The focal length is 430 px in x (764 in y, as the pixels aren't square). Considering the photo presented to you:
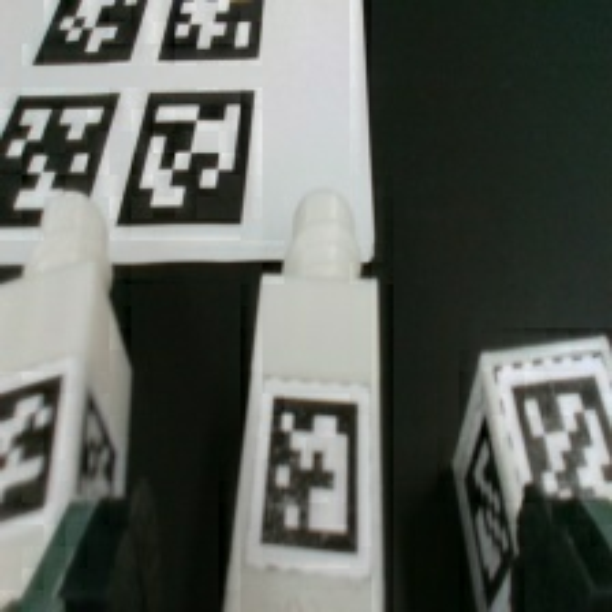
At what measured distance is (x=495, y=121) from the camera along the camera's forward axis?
0.181m

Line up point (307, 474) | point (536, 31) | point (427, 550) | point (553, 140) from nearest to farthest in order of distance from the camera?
point (307, 474) → point (427, 550) → point (553, 140) → point (536, 31)

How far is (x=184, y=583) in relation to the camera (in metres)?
0.113

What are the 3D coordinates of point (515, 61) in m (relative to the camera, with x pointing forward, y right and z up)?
(0.196, 0.093, 0.061)

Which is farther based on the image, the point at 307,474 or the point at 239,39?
the point at 239,39

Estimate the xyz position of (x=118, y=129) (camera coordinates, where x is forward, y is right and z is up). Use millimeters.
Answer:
(186, -82, 41)

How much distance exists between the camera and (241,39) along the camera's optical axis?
0.687ft

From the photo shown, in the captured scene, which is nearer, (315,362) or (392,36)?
(315,362)

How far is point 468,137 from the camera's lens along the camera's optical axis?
0.583ft

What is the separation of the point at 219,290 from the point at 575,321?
0.389 feet

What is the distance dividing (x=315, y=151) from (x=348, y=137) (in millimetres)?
14

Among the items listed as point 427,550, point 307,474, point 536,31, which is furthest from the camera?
point 536,31

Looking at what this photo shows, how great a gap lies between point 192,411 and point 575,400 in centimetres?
10.2

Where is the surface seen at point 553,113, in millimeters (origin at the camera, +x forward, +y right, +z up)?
(182, 102, 44)

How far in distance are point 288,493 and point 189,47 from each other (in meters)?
0.161

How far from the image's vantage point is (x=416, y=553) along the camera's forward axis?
11.5 centimetres

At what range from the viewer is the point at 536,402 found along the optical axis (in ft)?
0.320

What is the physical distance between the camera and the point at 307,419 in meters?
0.092

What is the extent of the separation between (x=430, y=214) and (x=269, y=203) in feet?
0.200

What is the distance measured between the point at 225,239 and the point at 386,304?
0.197 ft

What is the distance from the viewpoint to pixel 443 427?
0.128m

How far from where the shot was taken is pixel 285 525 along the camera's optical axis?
0.083 metres

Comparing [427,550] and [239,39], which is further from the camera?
[239,39]
